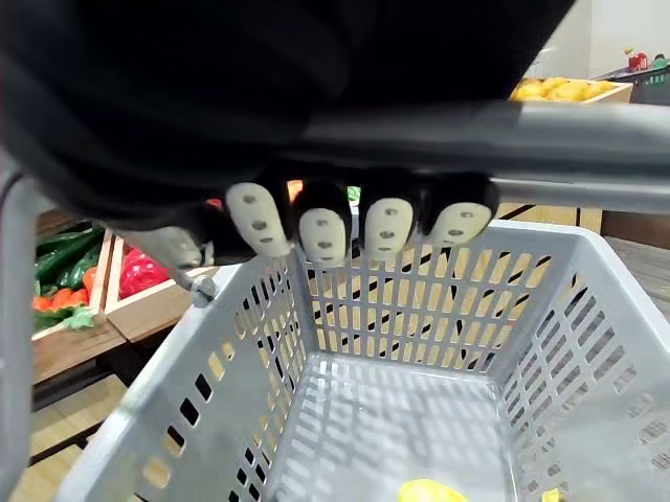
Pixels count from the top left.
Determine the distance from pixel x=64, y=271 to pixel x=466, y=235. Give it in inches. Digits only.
32.6

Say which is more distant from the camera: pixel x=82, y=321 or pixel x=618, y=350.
pixel x=82, y=321

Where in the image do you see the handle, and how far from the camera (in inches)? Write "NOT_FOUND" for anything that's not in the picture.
x=586, y=124, 2.3 inches

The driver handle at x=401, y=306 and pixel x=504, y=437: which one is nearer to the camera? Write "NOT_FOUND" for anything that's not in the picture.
NOT_FOUND

